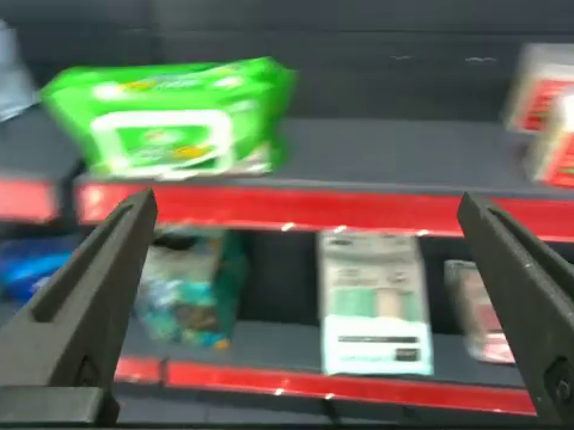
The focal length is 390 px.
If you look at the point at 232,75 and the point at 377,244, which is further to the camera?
the point at 377,244

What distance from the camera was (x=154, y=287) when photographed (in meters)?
0.604

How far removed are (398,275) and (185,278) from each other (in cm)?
36.0

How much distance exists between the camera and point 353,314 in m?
0.673

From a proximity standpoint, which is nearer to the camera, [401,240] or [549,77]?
[549,77]

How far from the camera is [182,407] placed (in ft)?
3.315

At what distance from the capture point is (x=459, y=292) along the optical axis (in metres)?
0.753

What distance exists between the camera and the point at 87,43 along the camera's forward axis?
0.643 metres

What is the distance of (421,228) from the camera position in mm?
390

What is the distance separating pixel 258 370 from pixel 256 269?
0.220m

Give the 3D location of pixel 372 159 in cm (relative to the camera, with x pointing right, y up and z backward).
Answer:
(9.1, 5.9, -42.2)

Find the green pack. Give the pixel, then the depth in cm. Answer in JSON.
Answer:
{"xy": [173, 114], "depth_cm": 34.7}

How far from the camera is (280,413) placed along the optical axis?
3.222ft

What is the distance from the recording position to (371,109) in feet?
1.729

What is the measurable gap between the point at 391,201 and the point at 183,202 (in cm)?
21.1

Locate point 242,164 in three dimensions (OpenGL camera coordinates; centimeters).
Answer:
(-4.4, 5.0, -39.0)

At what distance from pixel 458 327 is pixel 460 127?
0.420 meters

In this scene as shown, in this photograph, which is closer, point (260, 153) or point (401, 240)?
point (260, 153)
